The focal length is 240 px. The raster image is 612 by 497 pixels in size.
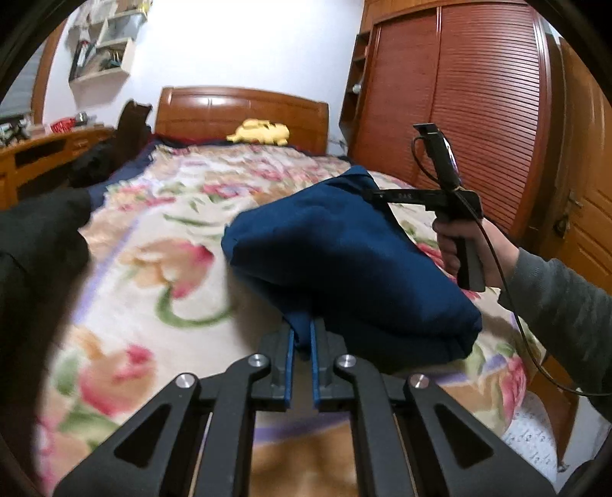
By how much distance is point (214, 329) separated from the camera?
222 mm

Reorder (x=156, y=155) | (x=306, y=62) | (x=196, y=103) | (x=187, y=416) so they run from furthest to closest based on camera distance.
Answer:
(x=306, y=62)
(x=196, y=103)
(x=156, y=155)
(x=187, y=416)

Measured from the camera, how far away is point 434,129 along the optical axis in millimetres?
221

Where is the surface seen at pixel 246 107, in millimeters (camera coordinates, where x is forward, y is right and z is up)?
(1595, -466, 1188)

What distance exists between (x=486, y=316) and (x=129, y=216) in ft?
2.314

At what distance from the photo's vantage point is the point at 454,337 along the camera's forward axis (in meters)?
0.176

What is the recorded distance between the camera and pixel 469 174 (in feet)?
2.933

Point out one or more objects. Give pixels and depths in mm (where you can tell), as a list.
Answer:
- large dark blue garment (344, 260)
- slatted wardrobe (471, 107): 779 mm
- floral bedspread (161, 245): 332 mm

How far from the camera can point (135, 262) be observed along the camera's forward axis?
28.1 cm

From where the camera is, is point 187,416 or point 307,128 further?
point 307,128

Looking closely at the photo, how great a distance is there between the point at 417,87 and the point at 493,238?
4.634 ft

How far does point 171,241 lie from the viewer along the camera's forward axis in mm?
346

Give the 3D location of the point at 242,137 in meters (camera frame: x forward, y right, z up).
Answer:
(1.507, -0.443, 0.844)

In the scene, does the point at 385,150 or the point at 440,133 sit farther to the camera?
the point at 385,150

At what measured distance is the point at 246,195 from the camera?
58.1 centimetres

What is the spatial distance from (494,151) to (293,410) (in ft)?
3.968

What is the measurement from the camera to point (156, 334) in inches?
7.52

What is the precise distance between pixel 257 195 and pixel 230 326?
0.426 meters
